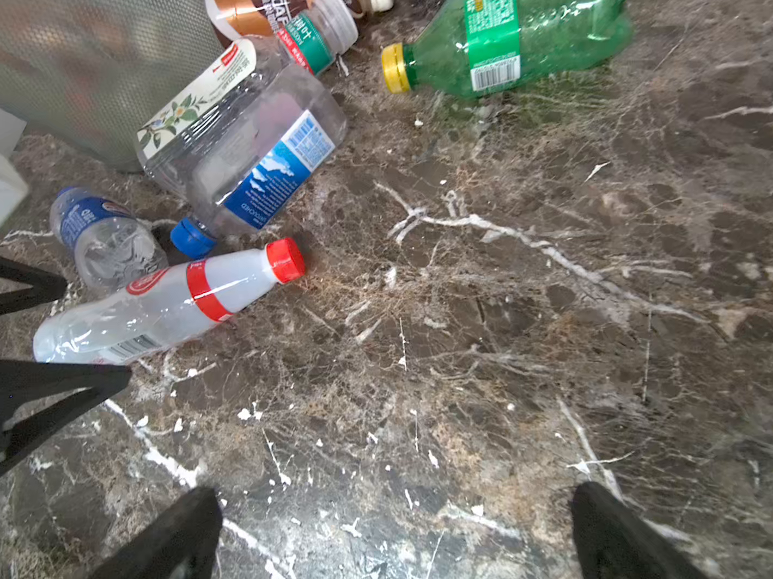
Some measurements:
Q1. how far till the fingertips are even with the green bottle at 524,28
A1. Estimated 8.1 inches.

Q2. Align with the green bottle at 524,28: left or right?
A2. For the green bottle at 524,28, it's right.

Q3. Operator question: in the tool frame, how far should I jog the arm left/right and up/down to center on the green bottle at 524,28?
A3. Move the gripper 3.2 inches right and 4.9 inches up.

